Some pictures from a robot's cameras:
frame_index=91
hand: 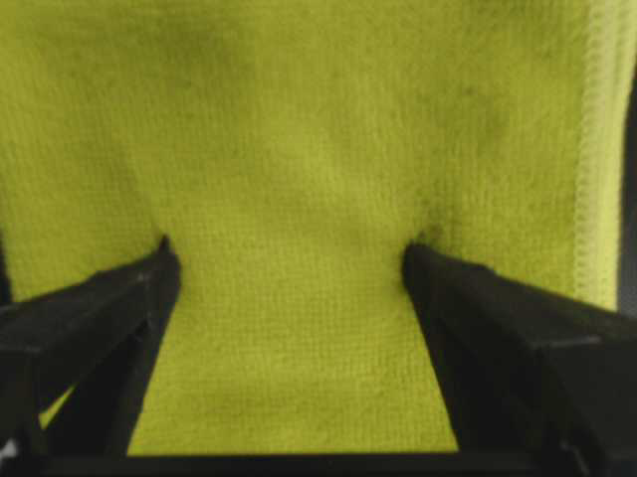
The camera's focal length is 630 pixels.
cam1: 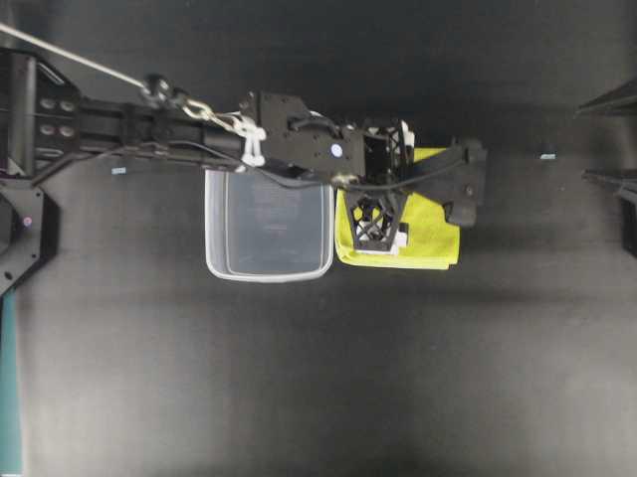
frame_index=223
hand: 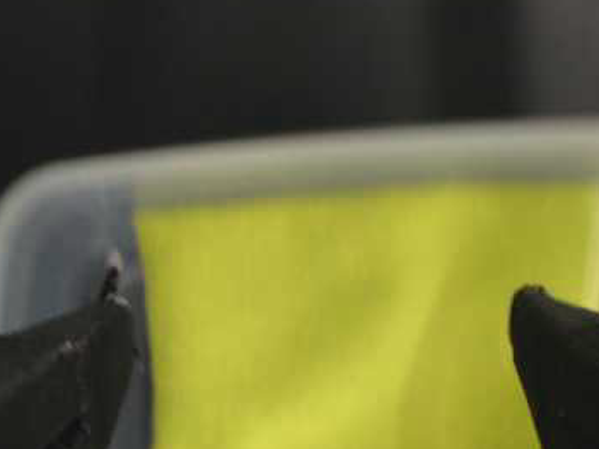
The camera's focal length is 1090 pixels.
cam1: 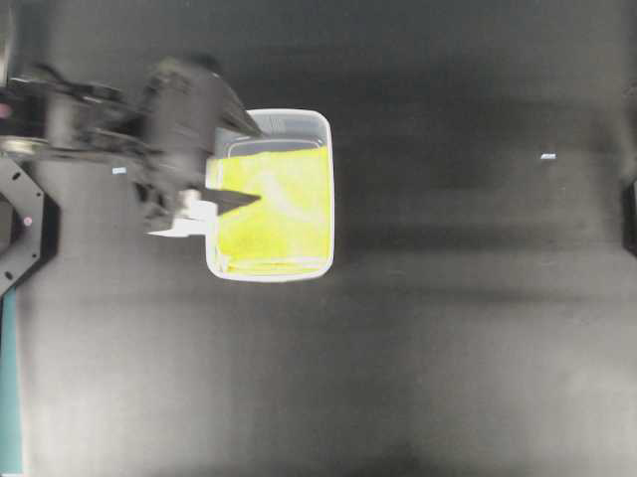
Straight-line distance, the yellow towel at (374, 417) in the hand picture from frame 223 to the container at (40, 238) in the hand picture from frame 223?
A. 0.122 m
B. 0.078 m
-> A
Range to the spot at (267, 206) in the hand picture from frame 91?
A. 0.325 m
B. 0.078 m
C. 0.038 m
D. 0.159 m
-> D
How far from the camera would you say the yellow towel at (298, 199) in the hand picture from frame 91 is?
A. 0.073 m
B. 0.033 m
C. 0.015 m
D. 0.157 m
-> D
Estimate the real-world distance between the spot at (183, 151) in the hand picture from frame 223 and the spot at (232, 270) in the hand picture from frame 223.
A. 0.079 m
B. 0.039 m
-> A
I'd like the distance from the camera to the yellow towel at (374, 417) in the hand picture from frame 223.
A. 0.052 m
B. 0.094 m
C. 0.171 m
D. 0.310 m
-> D
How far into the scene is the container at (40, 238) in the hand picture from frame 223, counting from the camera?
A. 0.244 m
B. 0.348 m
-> B
